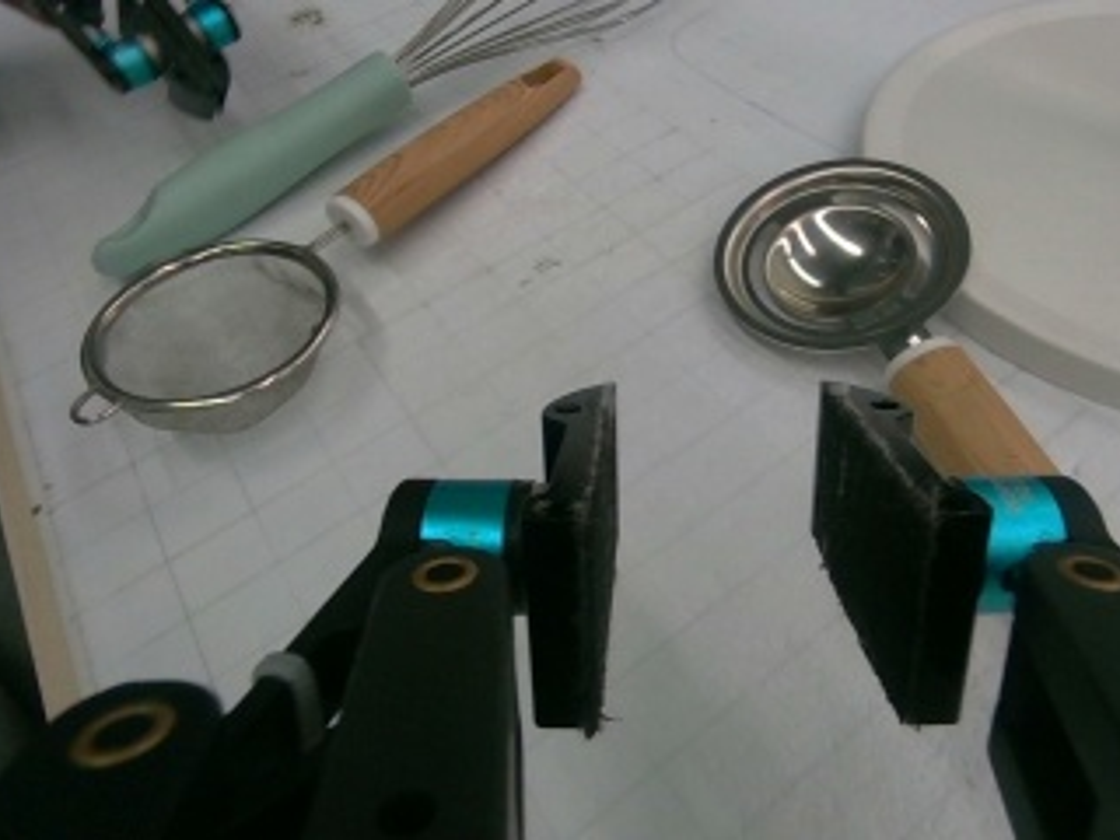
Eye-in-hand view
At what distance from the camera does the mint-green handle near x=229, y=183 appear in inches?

Around 10.6 inches

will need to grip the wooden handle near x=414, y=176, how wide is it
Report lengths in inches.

Around 0.7 inches

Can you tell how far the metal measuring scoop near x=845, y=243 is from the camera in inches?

Around 8.9 inches

